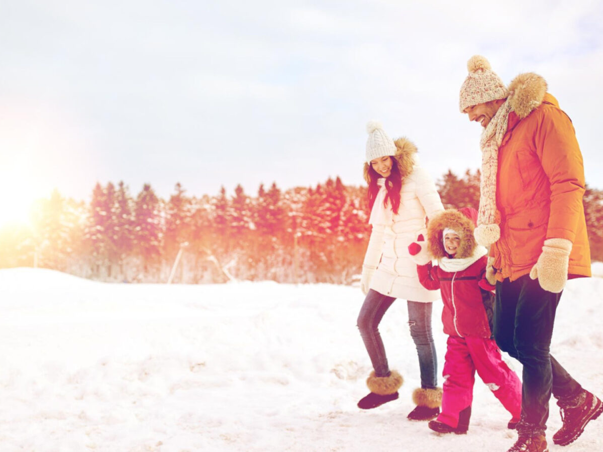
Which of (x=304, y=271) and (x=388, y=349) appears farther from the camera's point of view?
(x=304, y=271)

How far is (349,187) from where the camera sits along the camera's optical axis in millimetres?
46504

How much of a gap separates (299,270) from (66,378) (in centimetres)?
3732

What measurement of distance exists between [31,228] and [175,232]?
48.7ft

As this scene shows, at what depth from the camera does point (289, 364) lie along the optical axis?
17.0 ft

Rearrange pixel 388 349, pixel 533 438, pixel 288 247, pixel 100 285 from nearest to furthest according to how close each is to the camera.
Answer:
pixel 533 438 → pixel 388 349 → pixel 100 285 → pixel 288 247

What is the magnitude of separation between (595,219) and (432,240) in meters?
39.1

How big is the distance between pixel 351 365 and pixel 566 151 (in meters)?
3.44

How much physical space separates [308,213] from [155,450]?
35330 millimetres

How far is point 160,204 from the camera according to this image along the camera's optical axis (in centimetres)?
4393

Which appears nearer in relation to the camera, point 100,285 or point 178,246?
point 100,285

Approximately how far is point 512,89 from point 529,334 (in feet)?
4.91

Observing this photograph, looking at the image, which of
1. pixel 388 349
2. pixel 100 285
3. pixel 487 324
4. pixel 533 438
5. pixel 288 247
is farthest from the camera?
pixel 288 247

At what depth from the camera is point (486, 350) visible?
3.21 metres

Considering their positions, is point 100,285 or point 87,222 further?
point 87,222

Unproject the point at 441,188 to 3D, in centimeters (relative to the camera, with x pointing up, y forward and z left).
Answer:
(254, 3073, -944)

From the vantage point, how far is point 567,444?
281 cm

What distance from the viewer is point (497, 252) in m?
2.91

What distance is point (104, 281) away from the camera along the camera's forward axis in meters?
43.1

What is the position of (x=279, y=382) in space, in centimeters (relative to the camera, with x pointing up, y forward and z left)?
(-170, 473, 25)

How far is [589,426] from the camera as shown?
3.16 metres

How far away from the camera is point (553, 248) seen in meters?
2.48

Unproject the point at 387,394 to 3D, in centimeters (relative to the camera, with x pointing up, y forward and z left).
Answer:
(-144, 381, -72)
